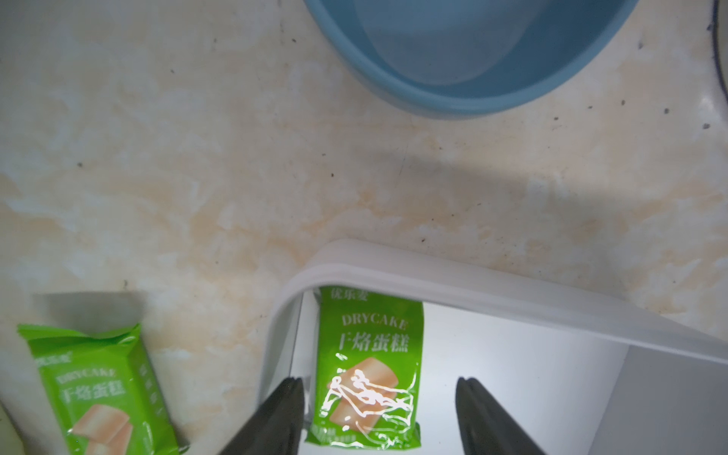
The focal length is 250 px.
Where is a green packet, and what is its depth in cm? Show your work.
Position in the image: (370, 326)
Edges: (317, 364), (419, 374)
Apparent size = sqrt((419 - 317)^2 + (374 - 364)^2) = 102 px
True size ≈ 4.1 cm
Depth = focal length * true size / apparent size = 250 * 4.1 / 102 = 10.0 cm
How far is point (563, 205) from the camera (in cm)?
12.5
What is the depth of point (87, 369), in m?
0.12
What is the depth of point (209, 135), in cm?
11.4
